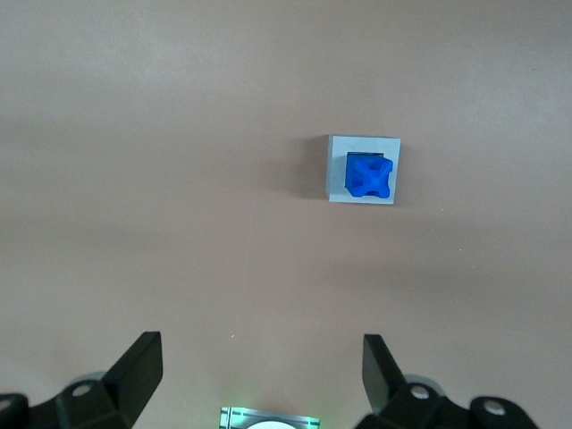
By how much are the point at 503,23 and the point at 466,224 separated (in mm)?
302

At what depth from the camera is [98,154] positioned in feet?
1.808

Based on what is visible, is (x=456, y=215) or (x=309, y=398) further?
(x=309, y=398)

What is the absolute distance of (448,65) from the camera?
1.658 feet

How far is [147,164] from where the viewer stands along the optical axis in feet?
1.815

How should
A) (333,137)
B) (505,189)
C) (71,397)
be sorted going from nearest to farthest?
(71,397)
(333,137)
(505,189)

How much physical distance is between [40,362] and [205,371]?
31.8 centimetres

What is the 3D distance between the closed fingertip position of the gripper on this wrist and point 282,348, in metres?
0.519

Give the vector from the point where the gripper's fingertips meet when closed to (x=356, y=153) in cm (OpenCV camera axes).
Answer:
(9.9, -13.7, 31.3)

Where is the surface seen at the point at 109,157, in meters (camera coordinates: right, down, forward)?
(-0.291, -0.093, 0.552)

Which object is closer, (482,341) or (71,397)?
(71,397)

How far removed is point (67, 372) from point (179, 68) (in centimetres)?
60.7

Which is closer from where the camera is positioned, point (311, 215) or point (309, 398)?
point (311, 215)

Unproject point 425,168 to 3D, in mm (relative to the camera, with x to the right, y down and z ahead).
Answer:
(215, -74, 545)

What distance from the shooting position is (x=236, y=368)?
65.0 centimetres

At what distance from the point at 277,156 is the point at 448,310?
1.326 ft

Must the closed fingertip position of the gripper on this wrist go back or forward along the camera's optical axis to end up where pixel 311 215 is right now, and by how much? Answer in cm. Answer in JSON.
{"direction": "forward", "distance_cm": 41.4}

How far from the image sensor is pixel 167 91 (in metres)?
0.524

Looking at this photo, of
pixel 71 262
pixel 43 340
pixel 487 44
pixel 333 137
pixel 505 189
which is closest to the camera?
pixel 333 137

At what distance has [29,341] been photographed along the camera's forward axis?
645 millimetres

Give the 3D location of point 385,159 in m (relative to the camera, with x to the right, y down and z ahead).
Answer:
(0.118, -0.069, 0.424)

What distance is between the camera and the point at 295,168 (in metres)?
0.550

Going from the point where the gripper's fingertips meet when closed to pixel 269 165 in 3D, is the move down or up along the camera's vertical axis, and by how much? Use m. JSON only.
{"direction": "up", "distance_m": 0.132}

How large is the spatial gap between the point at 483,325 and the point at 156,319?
0.593 metres

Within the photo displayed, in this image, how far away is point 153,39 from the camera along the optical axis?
50.5 cm

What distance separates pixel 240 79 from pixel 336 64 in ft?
0.473

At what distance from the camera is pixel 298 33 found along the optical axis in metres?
0.499
